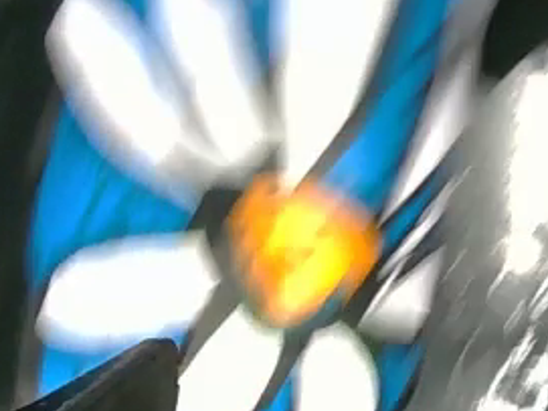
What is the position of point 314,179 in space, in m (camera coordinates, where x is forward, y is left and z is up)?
(0.220, -0.012, 0.007)

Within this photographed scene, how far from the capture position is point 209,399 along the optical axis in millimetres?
250

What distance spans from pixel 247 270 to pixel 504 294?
108 millimetres

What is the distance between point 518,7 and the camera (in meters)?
0.24

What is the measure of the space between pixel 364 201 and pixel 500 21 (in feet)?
0.26

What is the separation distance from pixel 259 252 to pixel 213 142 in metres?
0.03

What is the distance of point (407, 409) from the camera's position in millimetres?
323

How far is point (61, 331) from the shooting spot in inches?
10.15

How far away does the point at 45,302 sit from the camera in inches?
10.26

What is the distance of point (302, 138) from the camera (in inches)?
8.60

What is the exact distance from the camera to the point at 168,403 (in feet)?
0.49

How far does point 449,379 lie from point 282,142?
0.465 feet

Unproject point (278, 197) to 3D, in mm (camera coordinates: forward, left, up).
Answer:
(225, -2, 2)

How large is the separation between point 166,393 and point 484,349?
0.18 meters

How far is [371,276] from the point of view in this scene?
229 mm

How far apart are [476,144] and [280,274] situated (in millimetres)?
86

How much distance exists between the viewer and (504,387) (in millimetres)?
303

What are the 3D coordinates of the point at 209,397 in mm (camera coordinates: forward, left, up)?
(250, 20, -60)
